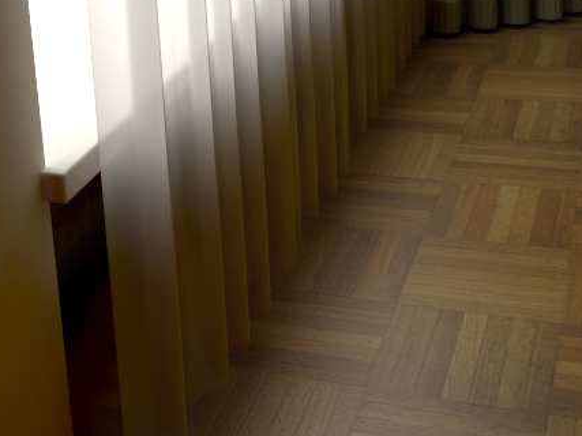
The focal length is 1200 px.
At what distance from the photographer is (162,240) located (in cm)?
154

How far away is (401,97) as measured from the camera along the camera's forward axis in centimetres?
304

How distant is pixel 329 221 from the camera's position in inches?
94.8

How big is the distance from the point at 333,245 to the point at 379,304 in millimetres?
229

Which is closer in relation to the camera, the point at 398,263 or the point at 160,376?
the point at 160,376

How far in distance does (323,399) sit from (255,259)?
0.25 metres

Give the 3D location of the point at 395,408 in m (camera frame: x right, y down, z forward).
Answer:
(0.15, 0.27, 1.84)

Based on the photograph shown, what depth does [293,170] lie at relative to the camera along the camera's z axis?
2205 millimetres

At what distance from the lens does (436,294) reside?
7.02ft

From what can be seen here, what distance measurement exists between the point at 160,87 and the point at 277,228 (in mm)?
669

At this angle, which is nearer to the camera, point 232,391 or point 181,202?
point 181,202

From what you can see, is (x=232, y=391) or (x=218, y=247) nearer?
(x=218, y=247)

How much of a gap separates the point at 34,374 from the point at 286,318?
0.67m

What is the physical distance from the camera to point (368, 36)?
2724mm

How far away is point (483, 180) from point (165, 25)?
1174mm

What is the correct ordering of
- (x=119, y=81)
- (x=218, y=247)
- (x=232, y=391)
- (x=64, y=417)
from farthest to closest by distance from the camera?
(x=232, y=391), (x=218, y=247), (x=64, y=417), (x=119, y=81)

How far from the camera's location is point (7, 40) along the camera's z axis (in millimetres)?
1316

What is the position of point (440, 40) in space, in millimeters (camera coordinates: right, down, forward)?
(426, -502, 3459)

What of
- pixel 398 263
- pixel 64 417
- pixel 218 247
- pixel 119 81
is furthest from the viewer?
pixel 398 263

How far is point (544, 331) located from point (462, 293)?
17 centimetres

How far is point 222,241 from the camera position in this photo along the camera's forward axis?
1842mm

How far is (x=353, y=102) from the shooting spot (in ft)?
8.81

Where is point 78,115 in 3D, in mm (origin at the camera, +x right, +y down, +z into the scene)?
(-284, -134, 1606)
